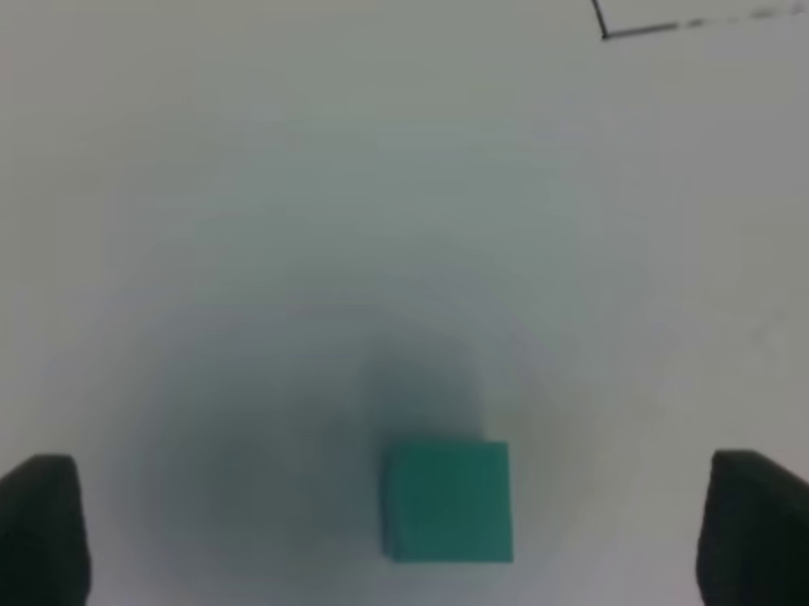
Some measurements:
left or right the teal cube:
Right.
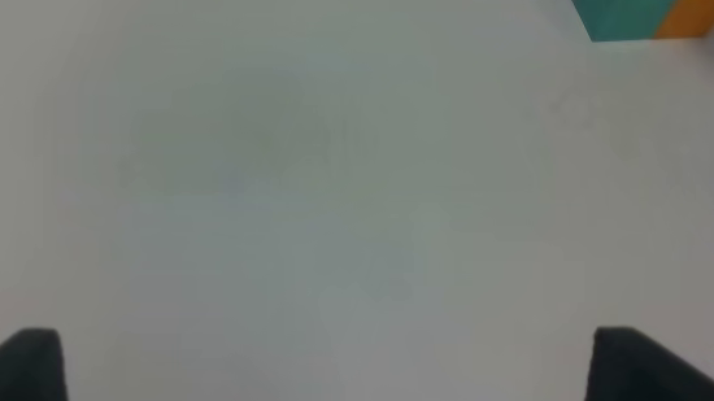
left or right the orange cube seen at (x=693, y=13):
Right.
